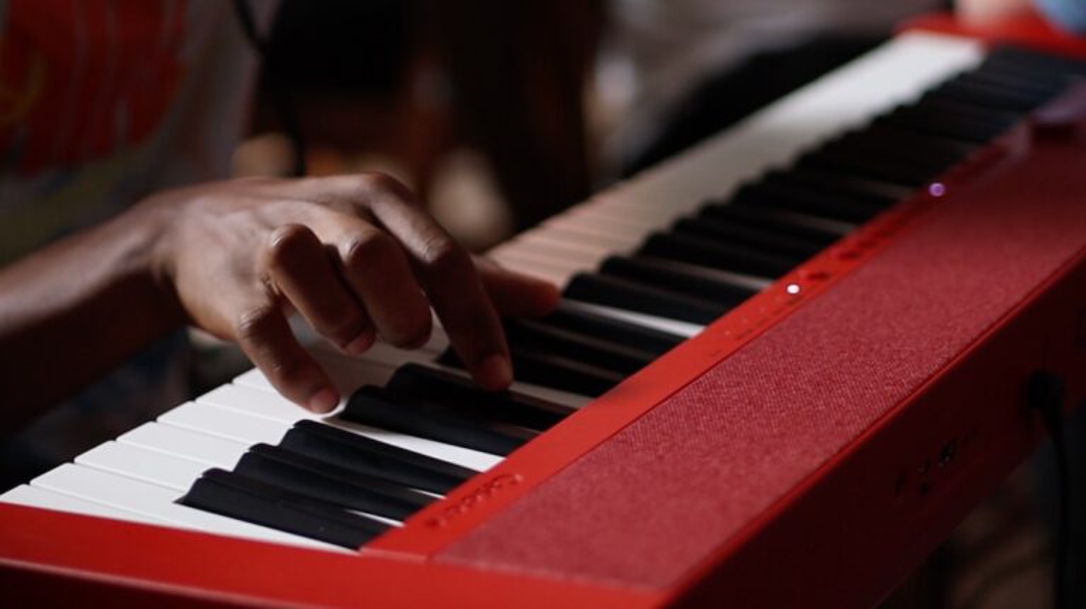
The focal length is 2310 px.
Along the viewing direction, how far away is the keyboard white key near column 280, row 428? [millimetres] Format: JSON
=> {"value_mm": 882}
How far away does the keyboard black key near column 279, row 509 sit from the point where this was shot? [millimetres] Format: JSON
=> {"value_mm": 812}
